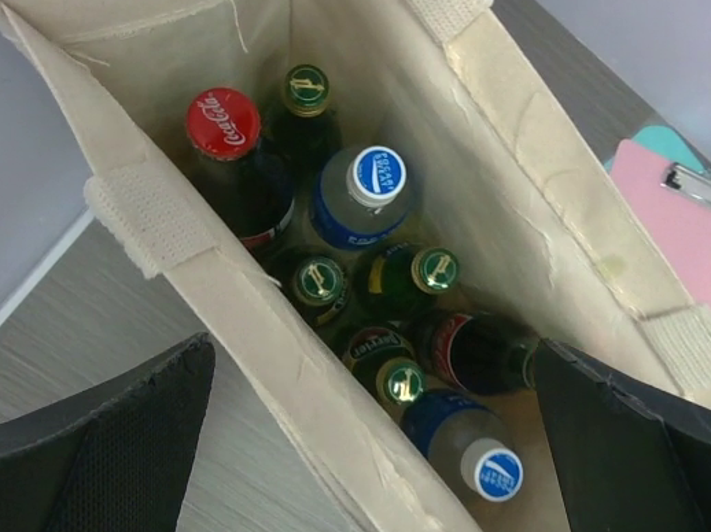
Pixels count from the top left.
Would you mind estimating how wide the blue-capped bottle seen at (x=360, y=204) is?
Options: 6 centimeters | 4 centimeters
6 centimeters
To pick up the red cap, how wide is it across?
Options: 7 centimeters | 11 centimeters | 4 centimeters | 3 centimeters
3 centimeters
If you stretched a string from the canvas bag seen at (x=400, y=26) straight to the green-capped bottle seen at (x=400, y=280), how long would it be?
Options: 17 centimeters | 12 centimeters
17 centimeters
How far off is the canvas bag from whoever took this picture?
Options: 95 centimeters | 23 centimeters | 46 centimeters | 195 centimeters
23 centimeters
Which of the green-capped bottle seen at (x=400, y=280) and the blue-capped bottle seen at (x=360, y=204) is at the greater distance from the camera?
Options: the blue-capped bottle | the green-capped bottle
the green-capped bottle
